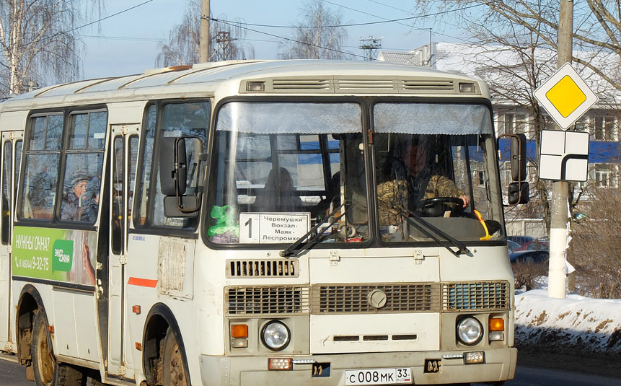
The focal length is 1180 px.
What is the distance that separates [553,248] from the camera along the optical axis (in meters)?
15.6

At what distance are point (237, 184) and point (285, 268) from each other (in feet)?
2.23

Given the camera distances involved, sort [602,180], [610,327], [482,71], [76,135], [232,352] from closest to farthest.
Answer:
[232,352] < [76,135] < [610,327] < [602,180] < [482,71]

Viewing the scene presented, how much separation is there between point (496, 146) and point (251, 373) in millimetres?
2566

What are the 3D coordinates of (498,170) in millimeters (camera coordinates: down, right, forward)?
(-167, 1399, 8855)

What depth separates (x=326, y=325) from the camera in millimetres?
8095

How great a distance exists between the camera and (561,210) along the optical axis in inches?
613

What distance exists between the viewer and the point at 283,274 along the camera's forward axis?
806 cm

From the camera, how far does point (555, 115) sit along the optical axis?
14674 millimetres

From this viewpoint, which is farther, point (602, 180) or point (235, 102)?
point (602, 180)

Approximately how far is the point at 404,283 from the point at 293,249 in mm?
841

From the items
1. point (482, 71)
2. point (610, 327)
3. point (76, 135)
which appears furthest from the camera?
point (482, 71)

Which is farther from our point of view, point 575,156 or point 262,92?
point 575,156

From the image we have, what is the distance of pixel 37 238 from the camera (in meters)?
11.2

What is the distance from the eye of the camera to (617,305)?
14.7 meters

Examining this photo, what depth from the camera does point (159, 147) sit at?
9.13m

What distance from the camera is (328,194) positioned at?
27.4 feet

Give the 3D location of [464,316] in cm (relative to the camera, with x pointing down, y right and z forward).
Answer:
(87, 109, 840)

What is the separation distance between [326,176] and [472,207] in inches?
45.7

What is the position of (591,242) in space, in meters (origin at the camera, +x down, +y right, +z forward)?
(0.89, 5.08, 21.45)

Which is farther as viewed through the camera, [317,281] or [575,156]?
[575,156]

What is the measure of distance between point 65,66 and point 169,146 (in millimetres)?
38461

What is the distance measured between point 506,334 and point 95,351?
3.57 m
